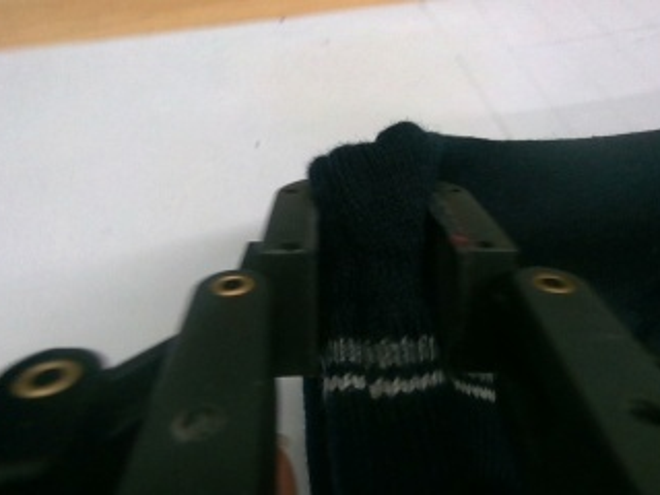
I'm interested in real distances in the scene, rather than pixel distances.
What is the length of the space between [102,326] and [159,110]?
10.1cm

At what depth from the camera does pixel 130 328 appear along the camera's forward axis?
0.149 metres

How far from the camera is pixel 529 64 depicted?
0.741ft

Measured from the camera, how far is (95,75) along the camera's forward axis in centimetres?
21.0

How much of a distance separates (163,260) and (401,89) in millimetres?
133

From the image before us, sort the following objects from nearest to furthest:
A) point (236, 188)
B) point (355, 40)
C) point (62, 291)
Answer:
1. point (62, 291)
2. point (236, 188)
3. point (355, 40)

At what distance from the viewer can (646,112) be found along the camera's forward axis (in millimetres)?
212

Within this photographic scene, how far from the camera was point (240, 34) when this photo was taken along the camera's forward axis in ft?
0.754

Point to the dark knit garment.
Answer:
(376, 256)

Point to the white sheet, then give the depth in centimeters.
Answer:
(83, 176), 18.0 centimeters

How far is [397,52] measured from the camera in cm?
22.6

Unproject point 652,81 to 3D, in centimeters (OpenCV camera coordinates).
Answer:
(16.6, -8.6, 22.3)

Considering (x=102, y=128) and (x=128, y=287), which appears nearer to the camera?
(x=128, y=287)

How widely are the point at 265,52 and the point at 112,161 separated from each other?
0.092 metres

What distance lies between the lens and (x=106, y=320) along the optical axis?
0.150 m

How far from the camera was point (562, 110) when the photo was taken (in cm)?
21.0

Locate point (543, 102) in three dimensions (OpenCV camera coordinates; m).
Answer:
(0.103, -0.070, 0.212)

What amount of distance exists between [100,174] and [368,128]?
113mm

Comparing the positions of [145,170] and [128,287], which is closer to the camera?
[128,287]
